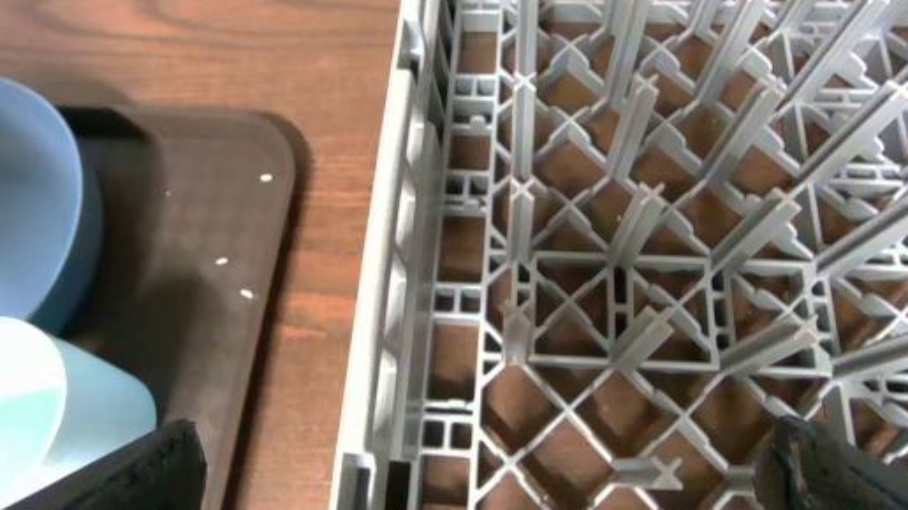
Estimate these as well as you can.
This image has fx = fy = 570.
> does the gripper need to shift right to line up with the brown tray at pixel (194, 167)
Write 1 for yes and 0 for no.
0
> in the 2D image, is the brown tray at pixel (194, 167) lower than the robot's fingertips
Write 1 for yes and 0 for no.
0.
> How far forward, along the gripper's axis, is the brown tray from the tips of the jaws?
Something like 26.8cm.
